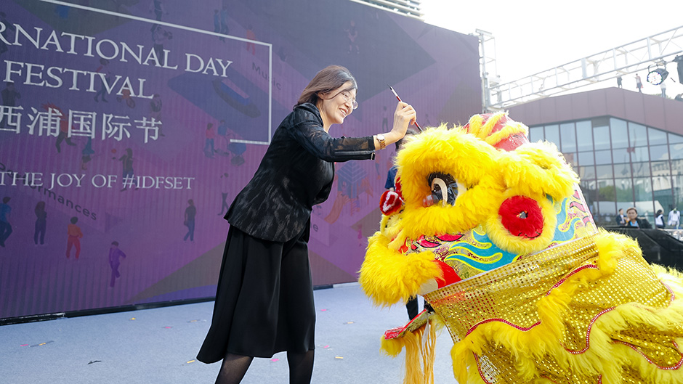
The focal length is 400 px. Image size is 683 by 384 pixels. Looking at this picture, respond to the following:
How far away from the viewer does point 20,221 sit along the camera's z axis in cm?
279

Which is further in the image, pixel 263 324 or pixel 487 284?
pixel 263 324

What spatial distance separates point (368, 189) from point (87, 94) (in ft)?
8.57

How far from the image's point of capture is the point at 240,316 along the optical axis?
1001mm

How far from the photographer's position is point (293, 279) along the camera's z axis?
115 centimetres

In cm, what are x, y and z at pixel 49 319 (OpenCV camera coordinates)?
(-209, 92, 283)

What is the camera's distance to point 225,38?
3553 millimetres

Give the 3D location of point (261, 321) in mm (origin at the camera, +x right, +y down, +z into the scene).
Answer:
(-204, 333, 1014)

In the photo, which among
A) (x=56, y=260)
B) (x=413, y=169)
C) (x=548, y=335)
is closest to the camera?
(x=548, y=335)

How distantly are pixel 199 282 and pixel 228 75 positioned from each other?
6.01 feet

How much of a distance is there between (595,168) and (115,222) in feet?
45.2

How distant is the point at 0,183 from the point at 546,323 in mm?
3404

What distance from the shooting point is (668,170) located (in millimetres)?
11555

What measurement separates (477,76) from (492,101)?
126 inches

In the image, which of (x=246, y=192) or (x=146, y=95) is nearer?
(x=246, y=192)

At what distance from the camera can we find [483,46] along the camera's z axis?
529 cm

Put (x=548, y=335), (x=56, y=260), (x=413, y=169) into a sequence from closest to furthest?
1. (x=548, y=335)
2. (x=413, y=169)
3. (x=56, y=260)

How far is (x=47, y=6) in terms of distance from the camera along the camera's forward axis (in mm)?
2973

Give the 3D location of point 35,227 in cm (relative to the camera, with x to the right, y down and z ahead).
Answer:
(-219, 25, 283)

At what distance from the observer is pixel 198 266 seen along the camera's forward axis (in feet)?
11.0

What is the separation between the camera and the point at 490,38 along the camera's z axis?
6.16m

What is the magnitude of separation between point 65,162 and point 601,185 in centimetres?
1390

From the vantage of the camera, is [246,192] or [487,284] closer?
[487,284]
